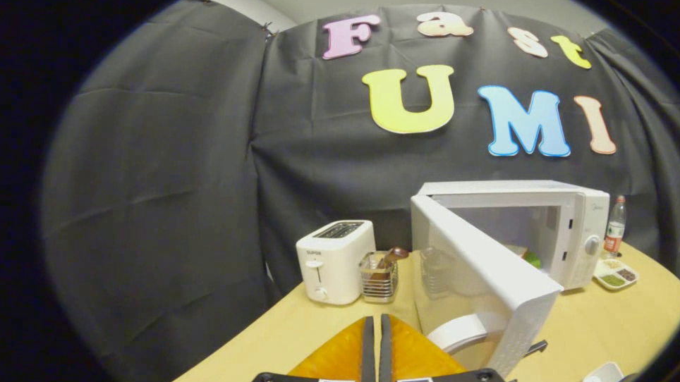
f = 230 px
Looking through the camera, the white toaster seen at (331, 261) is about 450 mm away.
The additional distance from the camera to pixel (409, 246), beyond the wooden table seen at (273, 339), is 404 mm.
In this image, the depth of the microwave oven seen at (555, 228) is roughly 300 mm.
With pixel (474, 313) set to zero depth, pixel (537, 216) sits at 275 mm.
